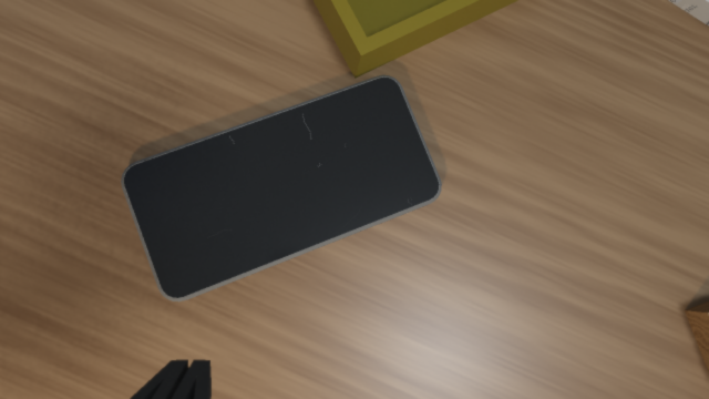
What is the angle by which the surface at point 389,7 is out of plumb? Approx. 90 degrees.
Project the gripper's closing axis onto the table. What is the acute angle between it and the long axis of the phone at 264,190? Approx. 22 degrees.
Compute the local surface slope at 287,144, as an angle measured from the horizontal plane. Approx. 0 degrees.
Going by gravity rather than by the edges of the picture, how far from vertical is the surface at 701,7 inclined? Approx. 0 degrees.
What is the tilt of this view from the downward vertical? Approx. 9 degrees.
